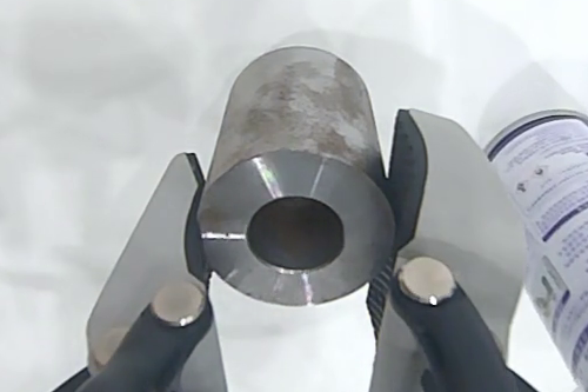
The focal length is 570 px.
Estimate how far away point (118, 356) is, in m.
0.081
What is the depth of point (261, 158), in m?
0.099
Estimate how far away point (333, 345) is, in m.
0.213
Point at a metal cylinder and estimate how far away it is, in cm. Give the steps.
Pixel: (296, 221)
Opposite edges: (202, 193), (381, 160)
Apparent size = √((381 − 202)² + (193 − 160)²) = 182 px
Actual size ≈ 3.3 cm
Distance = focal length × actual size ÷ apparent size = 570 × 3.3 ÷ 182 = 10.3 cm
